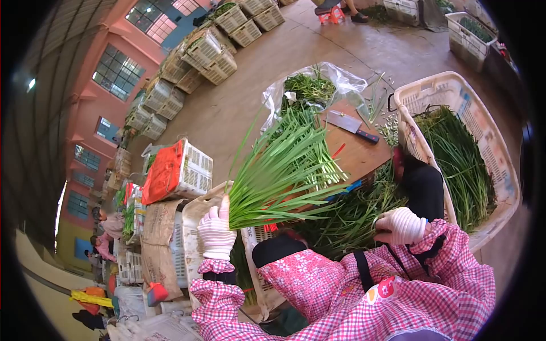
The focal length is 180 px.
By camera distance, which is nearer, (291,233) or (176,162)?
(291,233)

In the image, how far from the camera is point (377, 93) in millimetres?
931

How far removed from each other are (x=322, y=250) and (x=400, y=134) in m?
0.647

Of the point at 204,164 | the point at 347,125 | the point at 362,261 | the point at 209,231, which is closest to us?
the point at 209,231

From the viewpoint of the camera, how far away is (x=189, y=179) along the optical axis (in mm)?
1230

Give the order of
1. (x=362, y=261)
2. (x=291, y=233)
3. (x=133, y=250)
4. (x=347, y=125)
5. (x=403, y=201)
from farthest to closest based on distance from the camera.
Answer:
1. (x=133, y=250)
2. (x=291, y=233)
3. (x=347, y=125)
4. (x=403, y=201)
5. (x=362, y=261)

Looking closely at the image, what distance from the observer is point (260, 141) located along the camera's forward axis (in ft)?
1.563

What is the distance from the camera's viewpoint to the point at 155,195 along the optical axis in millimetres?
1221

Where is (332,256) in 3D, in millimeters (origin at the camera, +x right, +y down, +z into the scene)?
(256, 357, 592)

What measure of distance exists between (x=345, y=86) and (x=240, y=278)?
1183 millimetres

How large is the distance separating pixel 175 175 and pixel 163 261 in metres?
0.623

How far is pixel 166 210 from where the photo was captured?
1.083 m

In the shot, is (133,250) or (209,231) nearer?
(209,231)

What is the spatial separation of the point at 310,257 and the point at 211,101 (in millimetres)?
2164

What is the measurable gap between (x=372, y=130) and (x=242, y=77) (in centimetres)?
197.0

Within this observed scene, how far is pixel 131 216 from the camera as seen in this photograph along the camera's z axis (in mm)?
1502

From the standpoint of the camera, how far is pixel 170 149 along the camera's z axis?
4.417ft

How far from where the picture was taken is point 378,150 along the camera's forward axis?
0.553 meters

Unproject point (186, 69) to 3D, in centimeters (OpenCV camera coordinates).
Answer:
(-135.4, -162.5, 236.7)

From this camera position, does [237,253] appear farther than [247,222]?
Yes

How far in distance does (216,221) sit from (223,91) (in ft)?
7.034

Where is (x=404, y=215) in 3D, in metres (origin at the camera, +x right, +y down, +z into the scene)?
(0.290, 0.105, 0.277)

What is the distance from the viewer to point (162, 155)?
1.412 meters
